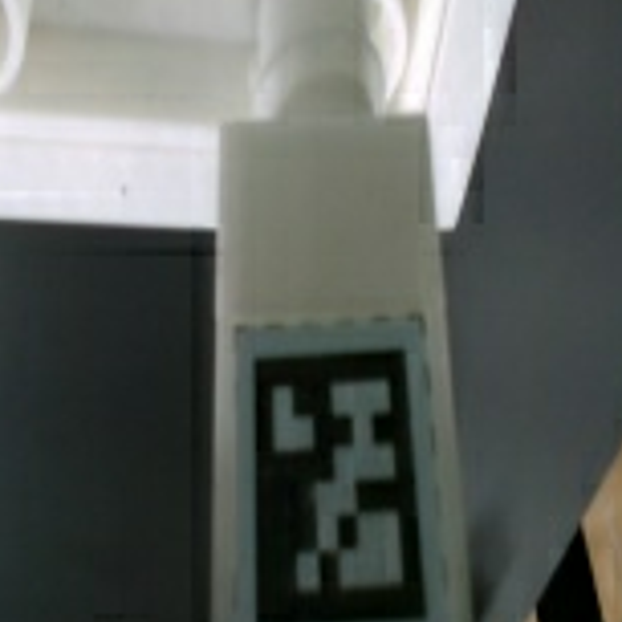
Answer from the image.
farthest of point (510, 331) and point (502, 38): point (510, 331)
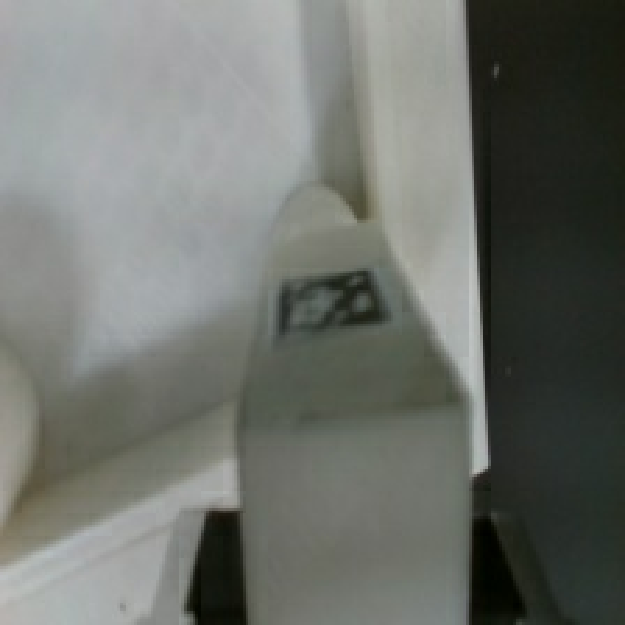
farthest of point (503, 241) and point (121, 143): point (503, 241)
